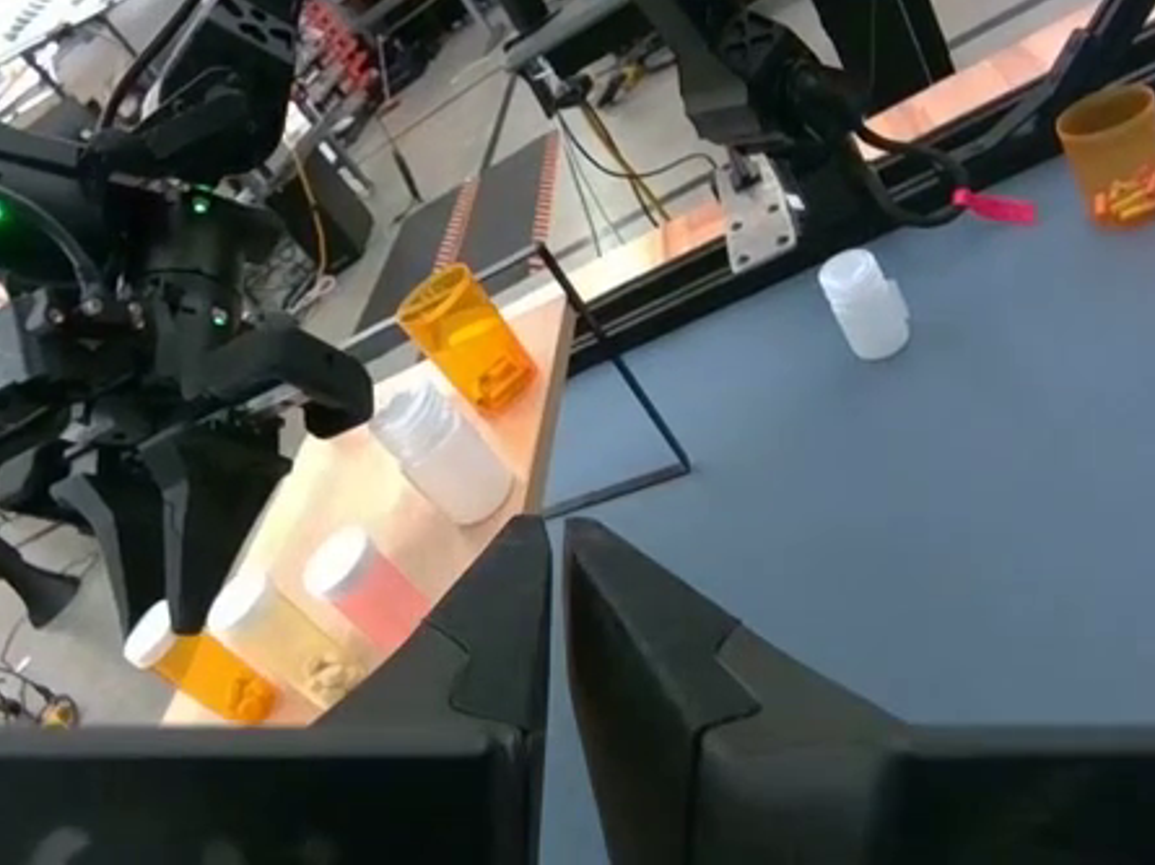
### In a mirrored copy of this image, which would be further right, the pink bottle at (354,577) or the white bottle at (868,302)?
the pink bottle

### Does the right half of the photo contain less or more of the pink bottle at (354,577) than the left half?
less

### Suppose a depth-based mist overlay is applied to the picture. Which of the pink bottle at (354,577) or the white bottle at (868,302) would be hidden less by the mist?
the pink bottle

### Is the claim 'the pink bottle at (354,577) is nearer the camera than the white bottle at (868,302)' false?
no

